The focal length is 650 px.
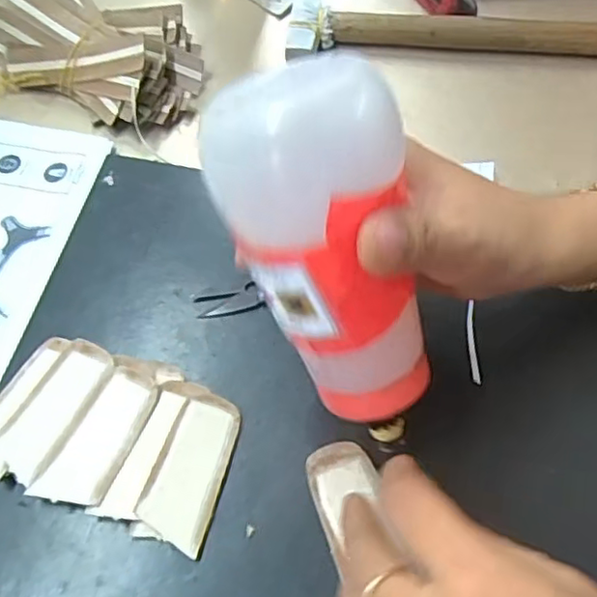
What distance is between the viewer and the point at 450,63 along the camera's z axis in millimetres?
464

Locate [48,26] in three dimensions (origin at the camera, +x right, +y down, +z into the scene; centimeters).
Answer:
(-16.9, -18.4, 43.2)

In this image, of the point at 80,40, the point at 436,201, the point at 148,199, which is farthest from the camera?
the point at 80,40

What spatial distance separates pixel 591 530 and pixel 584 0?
406mm

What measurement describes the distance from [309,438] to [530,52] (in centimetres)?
32.9

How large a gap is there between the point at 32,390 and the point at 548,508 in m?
0.247

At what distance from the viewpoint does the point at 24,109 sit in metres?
0.449

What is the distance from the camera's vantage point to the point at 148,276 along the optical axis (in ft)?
1.170

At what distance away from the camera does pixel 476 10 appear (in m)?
0.468

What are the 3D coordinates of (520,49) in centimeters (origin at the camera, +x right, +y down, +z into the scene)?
(15.9, -17.9, 46.0)

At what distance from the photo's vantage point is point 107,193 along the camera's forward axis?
385mm

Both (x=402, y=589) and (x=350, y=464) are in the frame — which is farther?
(x=350, y=464)

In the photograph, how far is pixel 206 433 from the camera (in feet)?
1.010

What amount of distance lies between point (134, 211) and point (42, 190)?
0.261 feet

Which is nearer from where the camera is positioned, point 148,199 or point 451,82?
point 148,199

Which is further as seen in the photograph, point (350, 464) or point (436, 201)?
point (350, 464)

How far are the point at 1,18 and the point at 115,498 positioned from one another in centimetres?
33.5

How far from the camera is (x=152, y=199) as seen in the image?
378 millimetres

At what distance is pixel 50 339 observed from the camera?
0.333 meters

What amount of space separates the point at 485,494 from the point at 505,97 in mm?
286

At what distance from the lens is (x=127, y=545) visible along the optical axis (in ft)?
0.960

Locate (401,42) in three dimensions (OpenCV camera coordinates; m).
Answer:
(0.075, -0.186, 0.466)

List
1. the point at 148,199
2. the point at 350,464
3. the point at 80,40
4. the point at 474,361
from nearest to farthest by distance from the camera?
1. the point at 350,464
2. the point at 474,361
3. the point at 148,199
4. the point at 80,40
